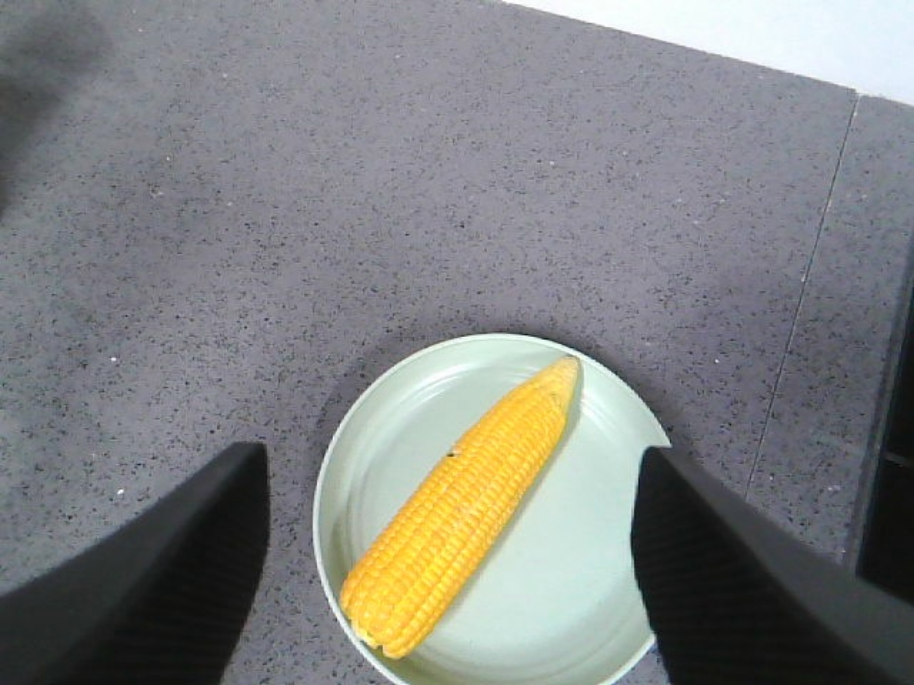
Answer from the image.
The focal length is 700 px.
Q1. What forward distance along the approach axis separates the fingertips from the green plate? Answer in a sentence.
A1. The approach depth from the fingertips to the green plate is about 0.175 m.

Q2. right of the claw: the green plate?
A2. Yes.

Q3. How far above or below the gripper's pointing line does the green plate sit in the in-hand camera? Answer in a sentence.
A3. In the gripper's frame, the green plate sits relative to its pointing line, up or down, at 0.190 m down.

